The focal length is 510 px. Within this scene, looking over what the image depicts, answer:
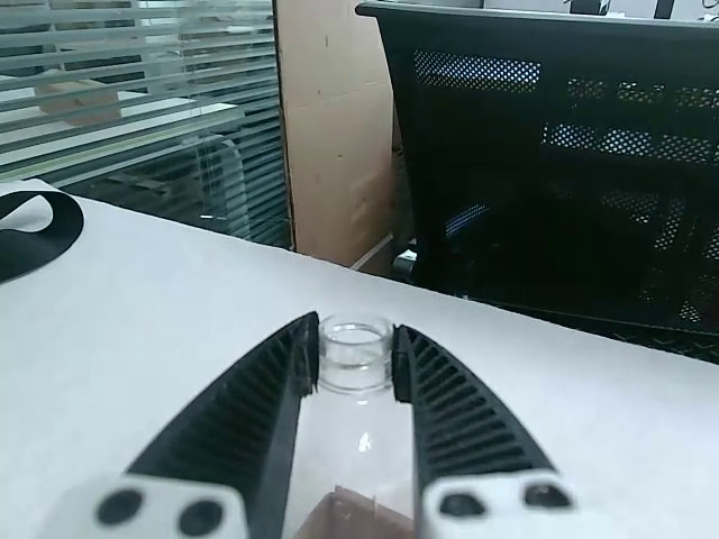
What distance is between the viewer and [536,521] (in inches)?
2.87

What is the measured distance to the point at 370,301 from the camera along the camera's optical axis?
0.388 m

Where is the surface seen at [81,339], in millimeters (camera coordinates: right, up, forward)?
(-190, -54, 358)

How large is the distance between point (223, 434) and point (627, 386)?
292mm

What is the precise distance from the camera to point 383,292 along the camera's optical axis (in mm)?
397

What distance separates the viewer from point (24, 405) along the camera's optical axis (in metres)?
0.301

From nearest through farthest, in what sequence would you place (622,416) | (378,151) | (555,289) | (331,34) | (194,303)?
(622,416) → (194,303) → (555,289) → (331,34) → (378,151)

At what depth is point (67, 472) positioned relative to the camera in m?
0.258

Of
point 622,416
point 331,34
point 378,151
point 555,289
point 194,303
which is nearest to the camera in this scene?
point 622,416

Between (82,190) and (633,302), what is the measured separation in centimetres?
70.3

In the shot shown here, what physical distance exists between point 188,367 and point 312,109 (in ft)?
2.051

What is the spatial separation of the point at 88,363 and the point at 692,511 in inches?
13.80

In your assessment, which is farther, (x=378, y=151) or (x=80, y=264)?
(x=378, y=151)

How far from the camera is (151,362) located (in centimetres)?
33.5

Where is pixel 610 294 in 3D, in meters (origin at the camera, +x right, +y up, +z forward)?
(0.249, -0.031, 0.495)

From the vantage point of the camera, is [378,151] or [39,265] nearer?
[39,265]

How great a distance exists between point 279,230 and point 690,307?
0.797m

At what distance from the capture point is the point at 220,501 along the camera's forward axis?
7.6 cm

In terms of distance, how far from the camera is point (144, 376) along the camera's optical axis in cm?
32.3

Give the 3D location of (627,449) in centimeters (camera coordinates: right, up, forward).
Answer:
(14.4, -9.8, 26.8)

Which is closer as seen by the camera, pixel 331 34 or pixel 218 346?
pixel 218 346

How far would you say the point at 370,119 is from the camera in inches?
40.18

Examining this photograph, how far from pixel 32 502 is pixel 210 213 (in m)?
0.733
